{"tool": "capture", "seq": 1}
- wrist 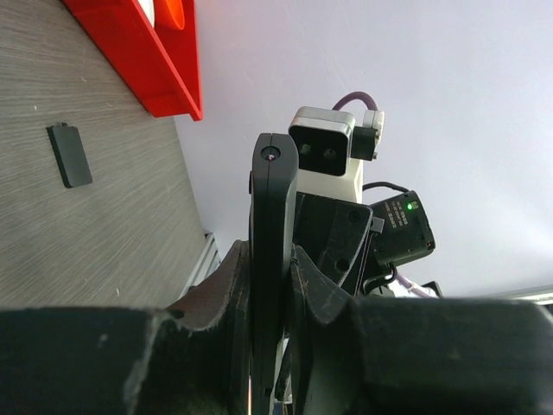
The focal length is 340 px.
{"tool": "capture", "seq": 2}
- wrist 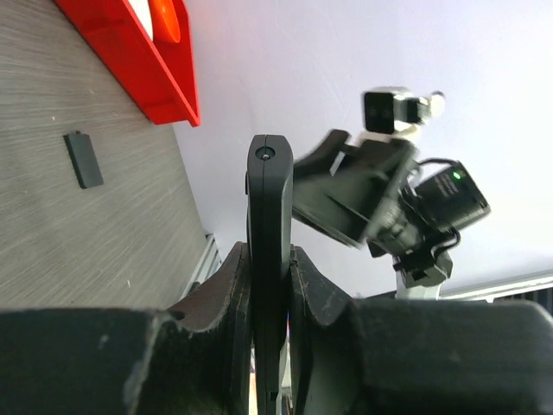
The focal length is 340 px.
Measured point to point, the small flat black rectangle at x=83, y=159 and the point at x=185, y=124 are 41.0 centimetres apart.
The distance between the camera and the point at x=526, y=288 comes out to 84.9 centimetres.
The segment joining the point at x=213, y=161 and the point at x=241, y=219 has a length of 15.3 centimetres.
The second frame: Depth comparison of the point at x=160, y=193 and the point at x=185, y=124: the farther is the point at x=185, y=124.
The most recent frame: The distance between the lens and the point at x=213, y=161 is 76.5 centimetres.
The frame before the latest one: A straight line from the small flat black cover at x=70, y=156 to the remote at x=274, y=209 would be 29.6 centimetres long.
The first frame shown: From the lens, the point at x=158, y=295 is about 45.5 centimetres away.
